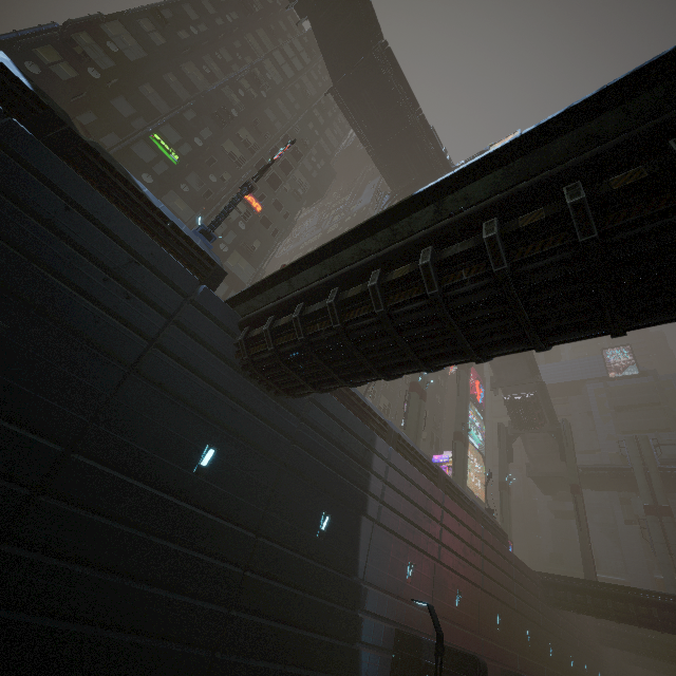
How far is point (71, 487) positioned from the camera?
7598 millimetres

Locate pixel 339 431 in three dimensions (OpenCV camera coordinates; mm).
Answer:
(69, 4068, 14711)

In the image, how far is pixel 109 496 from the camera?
318 inches

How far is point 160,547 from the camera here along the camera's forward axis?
8.61m

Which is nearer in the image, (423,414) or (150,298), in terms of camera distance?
(150,298)

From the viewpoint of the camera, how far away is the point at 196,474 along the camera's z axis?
993cm

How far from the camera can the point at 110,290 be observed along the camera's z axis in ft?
30.1

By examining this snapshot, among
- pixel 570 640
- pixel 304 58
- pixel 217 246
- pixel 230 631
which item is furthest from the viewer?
pixel 304 58

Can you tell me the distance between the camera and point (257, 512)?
437 inches

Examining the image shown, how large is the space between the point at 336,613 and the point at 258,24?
51899 millimetres

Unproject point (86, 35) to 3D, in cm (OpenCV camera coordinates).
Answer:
(-1547, -1858, 2075)

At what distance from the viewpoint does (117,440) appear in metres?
8.66

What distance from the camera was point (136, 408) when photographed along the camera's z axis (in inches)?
361

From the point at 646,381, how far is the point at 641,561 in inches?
1096

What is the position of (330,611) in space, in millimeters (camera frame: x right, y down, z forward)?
(-283, 9757, 12078)

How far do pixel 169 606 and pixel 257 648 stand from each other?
326 cm

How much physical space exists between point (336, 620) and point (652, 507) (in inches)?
1641

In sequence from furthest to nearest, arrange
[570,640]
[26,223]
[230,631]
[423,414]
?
[570,640] → [423,414] → [230,631] → [26,223]

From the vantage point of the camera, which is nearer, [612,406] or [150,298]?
[150,298]

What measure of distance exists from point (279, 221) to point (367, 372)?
1031 inches

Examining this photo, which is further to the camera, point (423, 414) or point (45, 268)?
point (423, 414)

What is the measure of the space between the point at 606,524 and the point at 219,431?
63.9m

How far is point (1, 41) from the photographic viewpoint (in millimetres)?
17203
